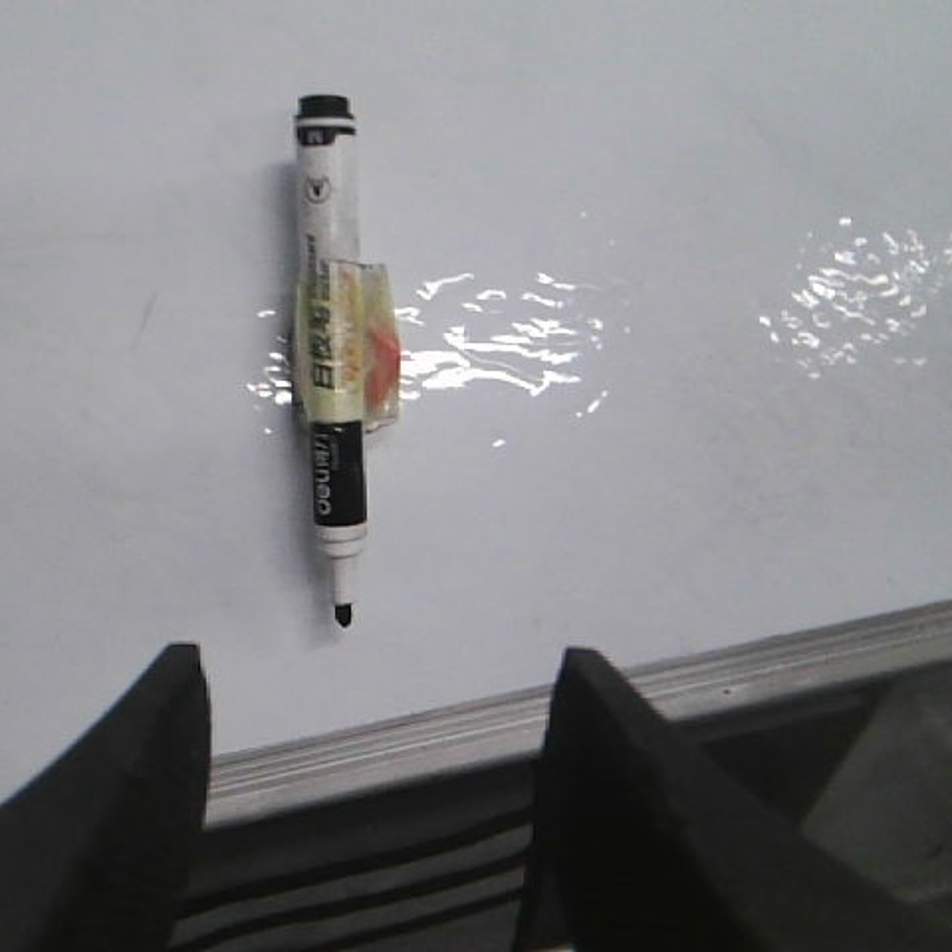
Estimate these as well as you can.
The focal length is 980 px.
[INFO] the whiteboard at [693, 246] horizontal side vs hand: right
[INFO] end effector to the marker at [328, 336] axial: 0.141m
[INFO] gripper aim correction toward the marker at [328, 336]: left: 0.011m / up: 0.010m
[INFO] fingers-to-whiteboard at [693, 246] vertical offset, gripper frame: up: 0.023m
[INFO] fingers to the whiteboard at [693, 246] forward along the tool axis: 0.189m
